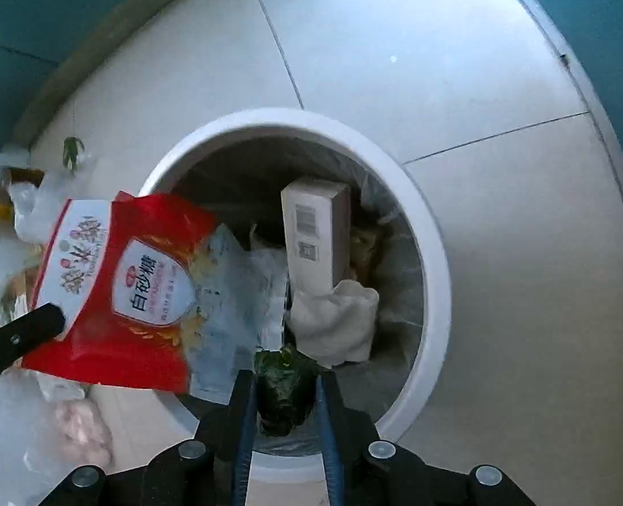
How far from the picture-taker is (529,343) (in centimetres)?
31.3

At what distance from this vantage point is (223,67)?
46.6cm

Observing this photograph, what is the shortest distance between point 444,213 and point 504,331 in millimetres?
140

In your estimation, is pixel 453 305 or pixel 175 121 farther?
pixel 175 121

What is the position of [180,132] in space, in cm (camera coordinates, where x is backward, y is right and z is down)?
(-49.8, -19.8, -19.1)

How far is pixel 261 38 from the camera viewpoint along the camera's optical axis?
44.1 centimetres

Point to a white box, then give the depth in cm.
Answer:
[316, 235], 23.7 cm

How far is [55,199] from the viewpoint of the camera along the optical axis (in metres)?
0.59

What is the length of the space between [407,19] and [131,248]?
409 mm

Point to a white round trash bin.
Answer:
(436, 269)

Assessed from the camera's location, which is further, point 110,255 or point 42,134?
point 42,134

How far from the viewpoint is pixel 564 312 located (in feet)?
0.98

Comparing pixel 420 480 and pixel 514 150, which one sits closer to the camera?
pixel 420 480

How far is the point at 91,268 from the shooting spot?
7.05 inches

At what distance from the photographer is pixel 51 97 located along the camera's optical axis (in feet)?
2.25

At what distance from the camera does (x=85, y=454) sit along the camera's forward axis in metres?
0.59

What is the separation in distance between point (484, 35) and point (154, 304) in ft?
1.45

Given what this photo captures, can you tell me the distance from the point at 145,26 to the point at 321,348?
0.70 m

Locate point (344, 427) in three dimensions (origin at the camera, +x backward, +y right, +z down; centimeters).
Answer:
(-8.2, 0.9, 4.4)

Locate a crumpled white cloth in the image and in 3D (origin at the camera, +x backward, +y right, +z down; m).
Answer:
(336, 320), at (-0.260, 0.019, 0.050)
